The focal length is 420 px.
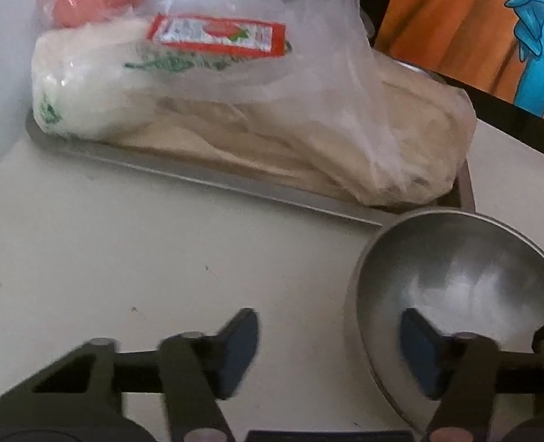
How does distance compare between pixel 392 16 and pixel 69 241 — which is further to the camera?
pixel 392 16

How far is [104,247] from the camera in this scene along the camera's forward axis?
0.695 feet

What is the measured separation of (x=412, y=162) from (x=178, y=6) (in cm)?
17.5

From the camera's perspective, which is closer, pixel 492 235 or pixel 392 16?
pixel 492 235

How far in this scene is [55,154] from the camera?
0.25 metres

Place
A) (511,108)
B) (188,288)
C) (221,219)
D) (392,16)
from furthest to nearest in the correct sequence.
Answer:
1. (511,108)
2. (392,16)
3. (221,219)
4. (188,288)

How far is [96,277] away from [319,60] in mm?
170

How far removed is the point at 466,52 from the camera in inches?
22.34

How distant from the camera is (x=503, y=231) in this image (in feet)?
0.64

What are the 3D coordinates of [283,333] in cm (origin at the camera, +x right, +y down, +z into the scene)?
(0.5, 5.4, 19.7)

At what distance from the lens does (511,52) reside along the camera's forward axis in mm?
540

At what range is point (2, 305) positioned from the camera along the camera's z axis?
0.18 metres

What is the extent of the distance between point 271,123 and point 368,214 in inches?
3.03

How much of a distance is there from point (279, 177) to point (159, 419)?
14.9cm

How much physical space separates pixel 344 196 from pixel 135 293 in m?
0.13

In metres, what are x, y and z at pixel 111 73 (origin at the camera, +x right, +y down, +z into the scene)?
(-0.091, -0.080, 0.212)

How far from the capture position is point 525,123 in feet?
2.04

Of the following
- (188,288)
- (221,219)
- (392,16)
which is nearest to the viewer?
(188,288)

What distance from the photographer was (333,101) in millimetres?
226

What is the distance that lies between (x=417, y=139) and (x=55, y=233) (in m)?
0.21

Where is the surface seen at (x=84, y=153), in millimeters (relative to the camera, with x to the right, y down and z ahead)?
(-117, -41, 240)

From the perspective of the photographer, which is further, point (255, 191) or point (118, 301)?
point (255, 191)

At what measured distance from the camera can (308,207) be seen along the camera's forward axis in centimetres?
23.9
